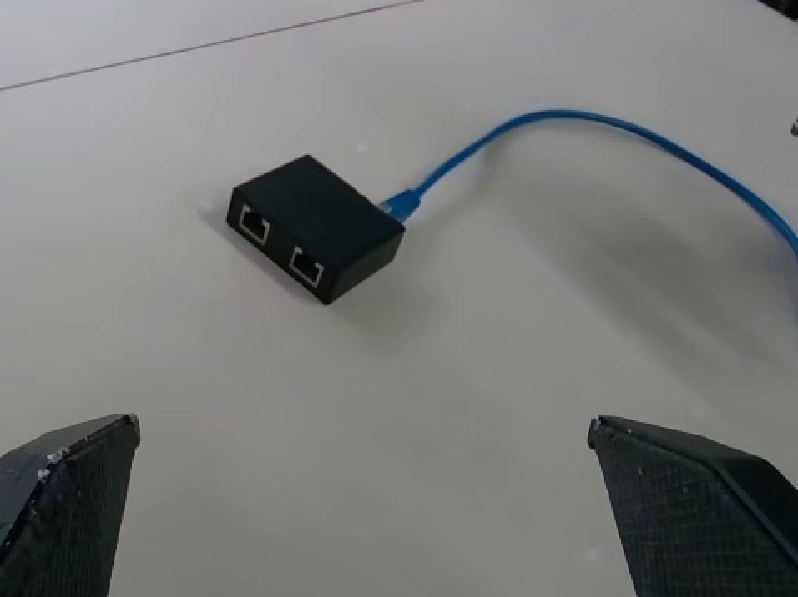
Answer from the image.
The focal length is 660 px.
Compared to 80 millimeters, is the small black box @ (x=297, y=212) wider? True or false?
False.
